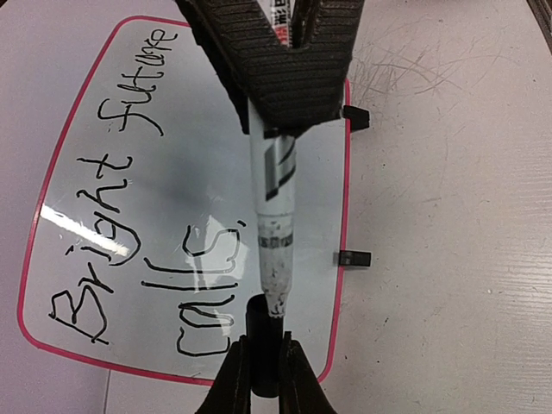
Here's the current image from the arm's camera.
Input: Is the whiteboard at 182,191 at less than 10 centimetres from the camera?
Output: No.
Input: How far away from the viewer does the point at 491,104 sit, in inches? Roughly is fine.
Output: 9
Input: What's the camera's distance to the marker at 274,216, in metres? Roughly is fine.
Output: 0.06
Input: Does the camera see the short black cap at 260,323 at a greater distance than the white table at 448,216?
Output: No.
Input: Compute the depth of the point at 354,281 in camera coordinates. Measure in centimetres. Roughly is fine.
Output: 27
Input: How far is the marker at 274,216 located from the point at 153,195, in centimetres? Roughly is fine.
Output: 19
